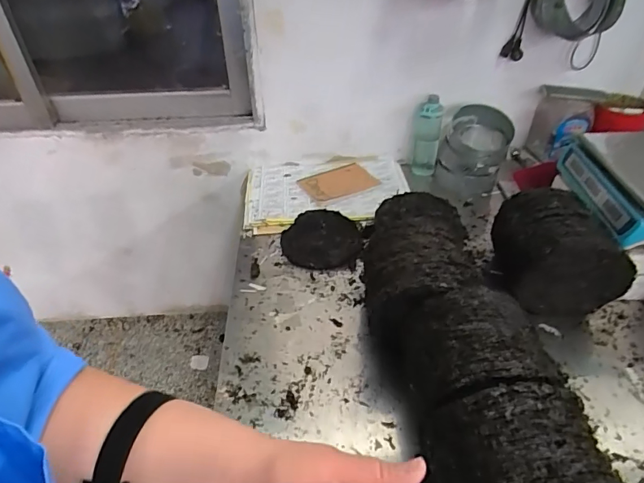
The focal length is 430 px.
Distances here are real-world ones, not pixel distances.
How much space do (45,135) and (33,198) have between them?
0.747ft

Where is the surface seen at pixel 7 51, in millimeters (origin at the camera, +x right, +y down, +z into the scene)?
(-767, -463, 1053)

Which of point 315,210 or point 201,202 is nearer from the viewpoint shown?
point 315,210

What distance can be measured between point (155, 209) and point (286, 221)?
1.787 feet

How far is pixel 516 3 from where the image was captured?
3.561ft

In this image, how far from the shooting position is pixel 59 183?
131.9cm

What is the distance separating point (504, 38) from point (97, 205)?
1.308 m

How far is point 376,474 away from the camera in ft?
0.933

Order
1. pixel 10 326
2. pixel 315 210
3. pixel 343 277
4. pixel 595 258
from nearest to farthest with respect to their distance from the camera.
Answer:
pixel 10 326 → pixel 595 258 → pixel 343 277 → pixel 315 210

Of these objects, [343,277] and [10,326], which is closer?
[10,326]

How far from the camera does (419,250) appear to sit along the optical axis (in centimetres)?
76.2

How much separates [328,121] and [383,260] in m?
0.734

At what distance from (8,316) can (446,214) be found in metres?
0.913

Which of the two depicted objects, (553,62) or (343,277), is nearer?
(343,277)

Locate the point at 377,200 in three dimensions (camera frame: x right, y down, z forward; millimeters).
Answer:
(157, -117, 1232)

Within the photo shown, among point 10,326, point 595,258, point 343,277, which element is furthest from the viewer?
point 343,277

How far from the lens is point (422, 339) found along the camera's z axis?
647 mm

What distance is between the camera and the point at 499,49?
1.206 meters

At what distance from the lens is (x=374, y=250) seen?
2.698ft

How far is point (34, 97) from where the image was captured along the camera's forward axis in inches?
45.09

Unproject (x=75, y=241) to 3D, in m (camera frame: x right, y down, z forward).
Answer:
(-0.811, 0.001, 1.422)

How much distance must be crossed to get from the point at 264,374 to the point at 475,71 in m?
1.048

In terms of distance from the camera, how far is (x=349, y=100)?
4.301 feet
